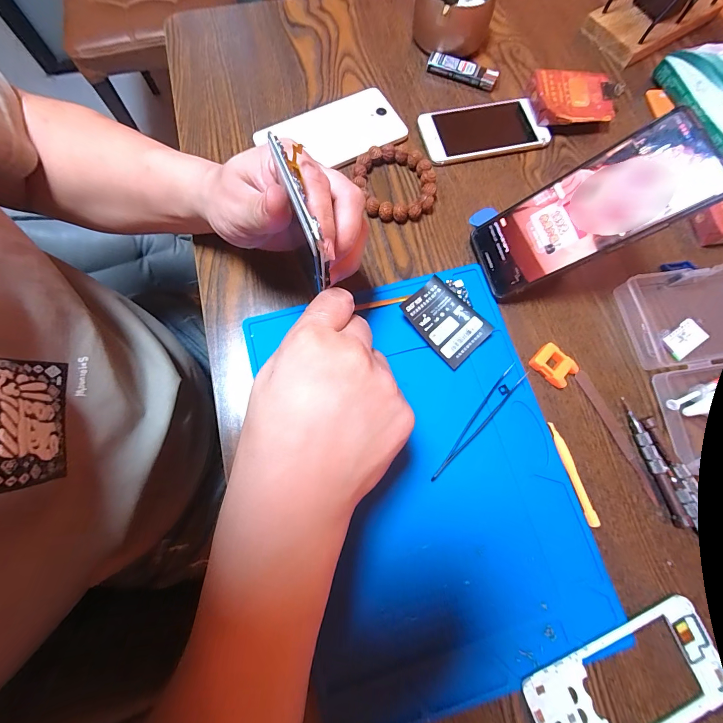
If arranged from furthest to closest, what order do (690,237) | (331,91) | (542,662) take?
(331,91)
(690,237)
(542,662)

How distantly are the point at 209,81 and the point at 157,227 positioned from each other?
20.6cm

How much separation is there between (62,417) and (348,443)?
261 mm

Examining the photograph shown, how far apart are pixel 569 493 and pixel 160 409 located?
1.260 feet

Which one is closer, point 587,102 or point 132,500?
point 132,500

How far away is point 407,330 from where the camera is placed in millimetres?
300

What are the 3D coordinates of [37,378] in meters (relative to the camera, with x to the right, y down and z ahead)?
(-0.248, 0.013, 0.254)

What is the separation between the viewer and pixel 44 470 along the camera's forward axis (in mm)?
232

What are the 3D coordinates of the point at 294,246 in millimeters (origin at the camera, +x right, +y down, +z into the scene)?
(-58, -100, 289)

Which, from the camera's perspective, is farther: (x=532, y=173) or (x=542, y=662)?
(x=532, y=173)

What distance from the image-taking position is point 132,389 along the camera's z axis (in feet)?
1.102

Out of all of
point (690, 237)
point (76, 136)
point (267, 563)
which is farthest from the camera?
point (690, 237)

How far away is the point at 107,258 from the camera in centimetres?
54.0

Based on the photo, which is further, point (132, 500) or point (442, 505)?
point (132, 500)

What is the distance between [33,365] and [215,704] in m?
0.262

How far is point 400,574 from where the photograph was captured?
0.251 metres

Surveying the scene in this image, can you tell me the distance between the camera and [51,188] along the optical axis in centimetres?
29.2

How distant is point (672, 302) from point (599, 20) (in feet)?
1.213

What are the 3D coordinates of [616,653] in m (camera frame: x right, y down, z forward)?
(0.184, 0.210, 0.239)

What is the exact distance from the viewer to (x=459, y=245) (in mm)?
329

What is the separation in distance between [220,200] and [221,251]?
0.104 m

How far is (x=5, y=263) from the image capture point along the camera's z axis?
0.762 ft

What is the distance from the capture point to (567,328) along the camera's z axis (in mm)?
308
